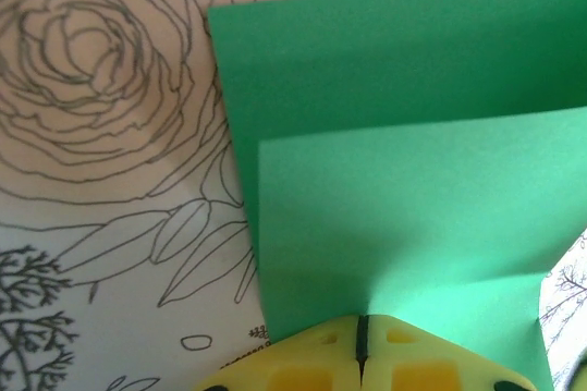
the green sheet at (416, 217) offset above or below gripper aim (wrist camera):
Up by 0.031 m
gripper lateral delta to the green sheet at (416, 217):
Right by 0.010 m
